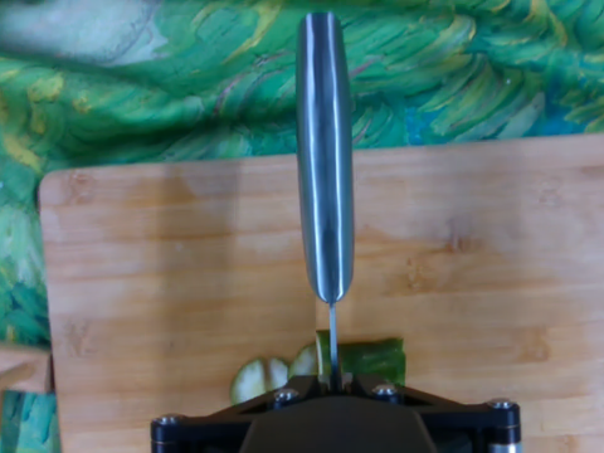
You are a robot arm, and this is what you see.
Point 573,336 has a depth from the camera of 0.292 meters.
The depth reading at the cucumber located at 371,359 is 0.290 meters.
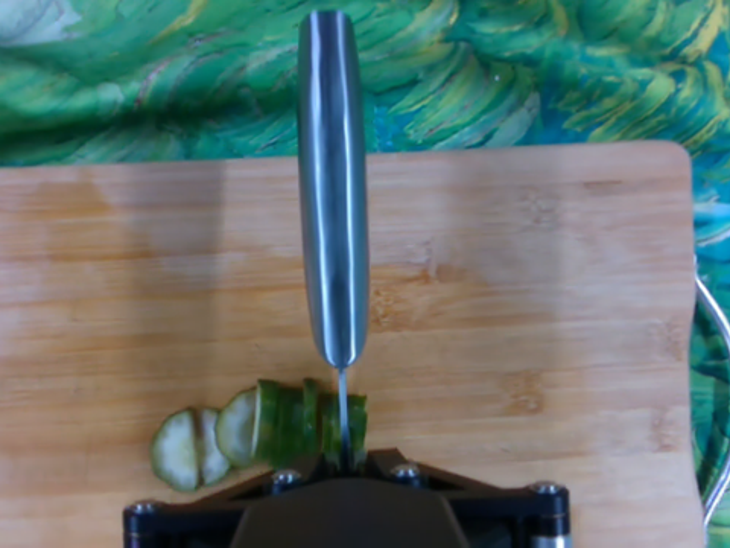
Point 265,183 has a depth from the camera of 0.297 meters.
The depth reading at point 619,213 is 0.304 meters.
